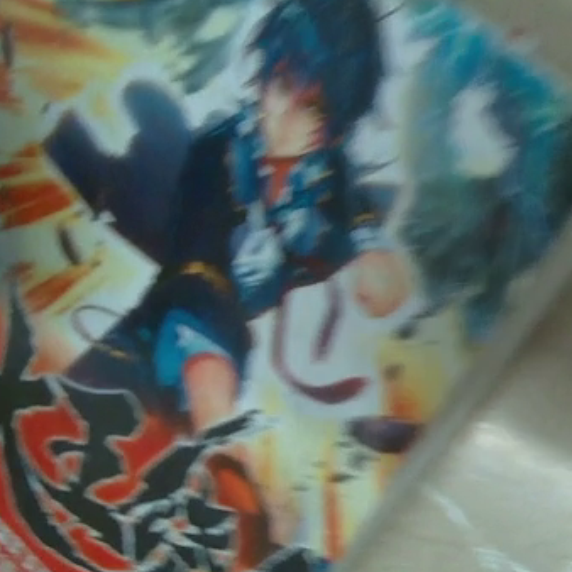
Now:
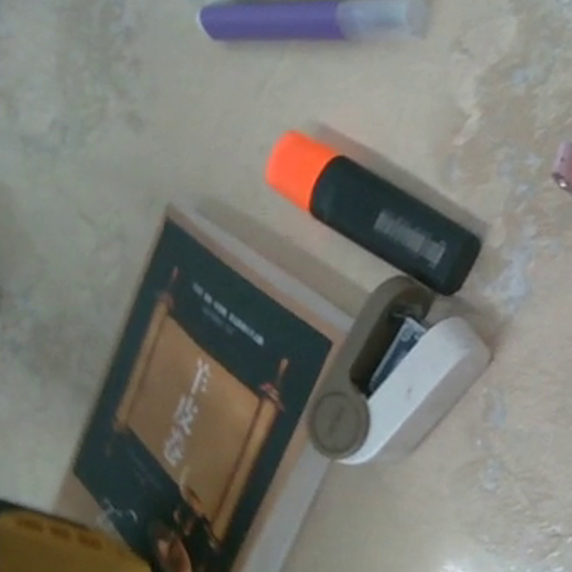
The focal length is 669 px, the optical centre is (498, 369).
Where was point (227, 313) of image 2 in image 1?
out of view
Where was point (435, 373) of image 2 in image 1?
out of view
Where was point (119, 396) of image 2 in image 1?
out of view
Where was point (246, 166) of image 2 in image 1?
out of view
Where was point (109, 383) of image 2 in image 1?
out of view
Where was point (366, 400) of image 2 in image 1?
out of view
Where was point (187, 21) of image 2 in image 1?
out of view
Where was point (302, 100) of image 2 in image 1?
out of view
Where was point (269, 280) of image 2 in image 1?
out of view
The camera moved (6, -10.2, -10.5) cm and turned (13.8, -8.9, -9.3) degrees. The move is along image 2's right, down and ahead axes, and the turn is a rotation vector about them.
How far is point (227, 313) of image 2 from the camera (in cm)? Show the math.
In image 1: out of view, so can't triangulate
Depth by eye ~ 27.8 cm
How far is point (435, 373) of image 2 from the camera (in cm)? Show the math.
In image 1: out of view, so can't triangulate
Depth by eye ~ 22.0 cm
